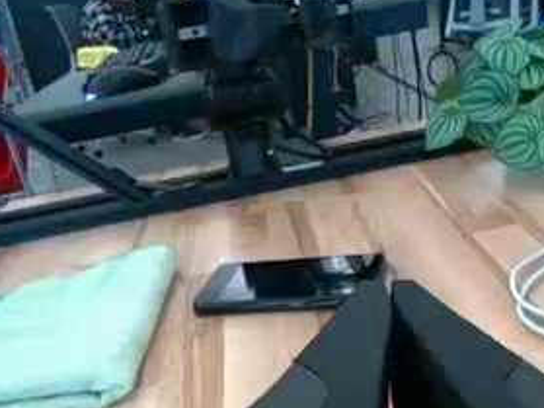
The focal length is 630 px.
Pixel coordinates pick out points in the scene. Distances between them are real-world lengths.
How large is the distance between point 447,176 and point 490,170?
49mm

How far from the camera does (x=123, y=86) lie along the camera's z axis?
3.611 feet

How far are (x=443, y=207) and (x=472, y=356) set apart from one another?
1.870 feet

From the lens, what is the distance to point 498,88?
25.75 inches

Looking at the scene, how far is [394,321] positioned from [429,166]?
681 mm

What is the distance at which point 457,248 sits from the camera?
535 mm

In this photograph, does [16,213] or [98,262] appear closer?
[98,262]

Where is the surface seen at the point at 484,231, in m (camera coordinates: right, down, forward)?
(0.194, 0.025, 0.551)

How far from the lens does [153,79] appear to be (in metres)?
1.094

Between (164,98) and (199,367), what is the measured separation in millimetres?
640

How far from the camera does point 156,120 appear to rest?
1018mm

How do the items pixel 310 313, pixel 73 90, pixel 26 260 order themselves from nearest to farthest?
pixel 310 313, pixel 26 260, pixel 73 90

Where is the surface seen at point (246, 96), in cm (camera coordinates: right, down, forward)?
(-2.7, -12.3, 72.7)

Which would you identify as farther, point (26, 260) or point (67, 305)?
point (26, 260)

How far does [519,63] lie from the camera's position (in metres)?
0.648

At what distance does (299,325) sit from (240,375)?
65mm

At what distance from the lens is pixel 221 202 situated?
2.552ft

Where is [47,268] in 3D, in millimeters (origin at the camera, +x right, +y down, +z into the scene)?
(-235, 68, 692)

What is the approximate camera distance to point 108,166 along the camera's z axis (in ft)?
2.520

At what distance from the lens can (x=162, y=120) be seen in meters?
1.017

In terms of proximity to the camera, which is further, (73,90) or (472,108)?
(73,90)

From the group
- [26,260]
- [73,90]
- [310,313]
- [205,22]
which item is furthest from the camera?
[73,90]

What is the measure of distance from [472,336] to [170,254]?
1.781 feet
